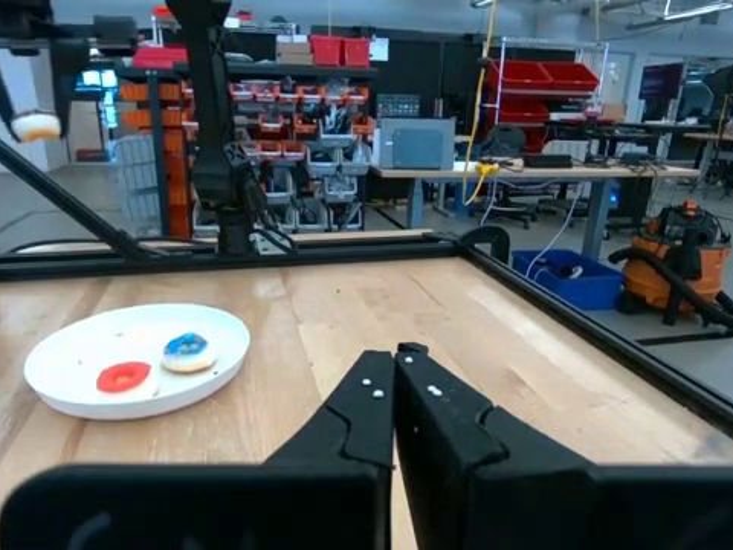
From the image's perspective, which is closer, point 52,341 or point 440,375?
point 440,375

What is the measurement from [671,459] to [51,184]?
0.727 metres

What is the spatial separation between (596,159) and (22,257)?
2957 millimetres

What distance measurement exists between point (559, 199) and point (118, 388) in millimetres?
4092

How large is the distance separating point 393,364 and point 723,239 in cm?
282.1

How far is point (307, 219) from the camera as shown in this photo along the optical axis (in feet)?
8.080

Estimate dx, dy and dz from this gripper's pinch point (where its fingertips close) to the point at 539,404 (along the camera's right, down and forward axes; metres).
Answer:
(0.138, 0.088, 0.307)

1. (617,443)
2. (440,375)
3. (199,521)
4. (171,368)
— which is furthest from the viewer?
(171,368)

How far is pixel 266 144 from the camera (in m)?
2.411

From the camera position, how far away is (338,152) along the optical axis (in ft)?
8.066

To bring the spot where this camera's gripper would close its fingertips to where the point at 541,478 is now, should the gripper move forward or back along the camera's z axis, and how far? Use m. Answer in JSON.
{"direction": "back", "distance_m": 0.065}

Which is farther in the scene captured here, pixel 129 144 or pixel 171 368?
pixel 129 144

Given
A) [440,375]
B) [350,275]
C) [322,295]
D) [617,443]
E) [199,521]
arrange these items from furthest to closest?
[350,275]
[322,295]
[617,443]
[440,375]
[199,521]

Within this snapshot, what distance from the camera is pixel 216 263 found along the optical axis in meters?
0.718

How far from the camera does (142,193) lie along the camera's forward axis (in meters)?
2.695

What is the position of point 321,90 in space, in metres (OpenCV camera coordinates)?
(-0.225, -0.904, 2.418)

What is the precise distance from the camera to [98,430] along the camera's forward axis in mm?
363

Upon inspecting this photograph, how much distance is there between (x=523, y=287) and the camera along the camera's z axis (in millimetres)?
655

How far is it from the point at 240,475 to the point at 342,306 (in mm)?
569

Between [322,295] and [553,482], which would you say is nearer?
[553,482]

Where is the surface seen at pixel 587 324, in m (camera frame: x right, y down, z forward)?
(0.237, 0.053, 0.543)

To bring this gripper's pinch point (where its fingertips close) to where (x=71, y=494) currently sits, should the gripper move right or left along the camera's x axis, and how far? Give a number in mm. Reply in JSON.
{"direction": "left", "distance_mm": 26}

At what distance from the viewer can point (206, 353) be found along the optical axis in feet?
1.446

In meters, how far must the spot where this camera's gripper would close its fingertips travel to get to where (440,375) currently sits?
0.022

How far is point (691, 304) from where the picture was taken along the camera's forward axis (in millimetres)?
2315

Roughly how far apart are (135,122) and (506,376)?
2662 mm

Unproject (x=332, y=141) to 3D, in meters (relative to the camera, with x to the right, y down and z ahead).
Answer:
(-0.173, -0.659, 2.436)
